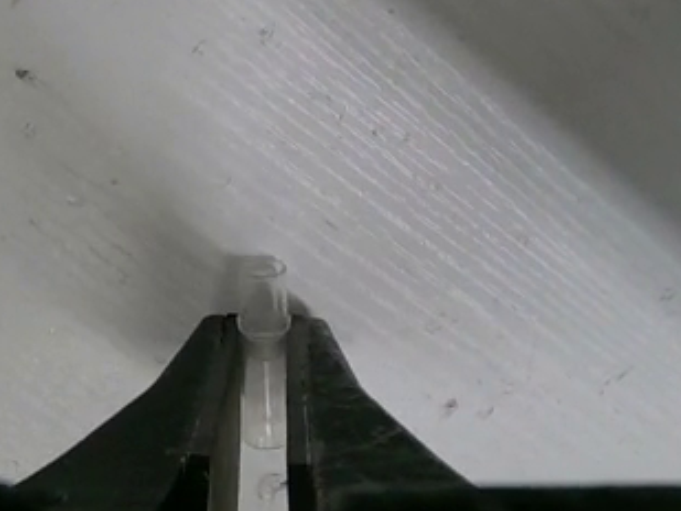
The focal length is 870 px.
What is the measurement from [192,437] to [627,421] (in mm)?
102

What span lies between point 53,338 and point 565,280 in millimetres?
89

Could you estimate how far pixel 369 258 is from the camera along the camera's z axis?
5.78 inches

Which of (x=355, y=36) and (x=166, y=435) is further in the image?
(x=355, y=36)

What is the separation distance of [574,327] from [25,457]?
0.103m

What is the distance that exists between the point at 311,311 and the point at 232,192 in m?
0.026

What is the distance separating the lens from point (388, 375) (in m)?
0.156

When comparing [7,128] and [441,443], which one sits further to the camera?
[441,443]

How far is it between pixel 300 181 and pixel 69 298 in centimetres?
4.5

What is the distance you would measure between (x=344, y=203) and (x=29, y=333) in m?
0.059

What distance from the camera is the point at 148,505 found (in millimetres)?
67

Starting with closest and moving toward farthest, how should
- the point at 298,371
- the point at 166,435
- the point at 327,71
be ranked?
the point at 166,435 < the point at 298,371 < the point at 327,71

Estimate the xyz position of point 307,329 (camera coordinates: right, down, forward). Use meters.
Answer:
(-0.005, 0.011, 0.131)

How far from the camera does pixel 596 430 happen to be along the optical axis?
0.164 metres

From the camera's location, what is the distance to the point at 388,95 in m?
0.135

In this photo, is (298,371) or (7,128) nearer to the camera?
(298,371)

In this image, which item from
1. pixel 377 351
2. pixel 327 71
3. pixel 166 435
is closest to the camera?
pixel 166 435

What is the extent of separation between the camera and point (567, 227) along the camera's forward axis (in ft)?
0.482

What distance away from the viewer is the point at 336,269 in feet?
0.482

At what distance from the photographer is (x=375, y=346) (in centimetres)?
15.4

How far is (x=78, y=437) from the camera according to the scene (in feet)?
0.516

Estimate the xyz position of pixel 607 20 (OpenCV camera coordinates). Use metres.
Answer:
(0.041, -0.036, 0.133)

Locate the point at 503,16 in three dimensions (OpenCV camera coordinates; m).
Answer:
(0.025, -0.036, 0.132)
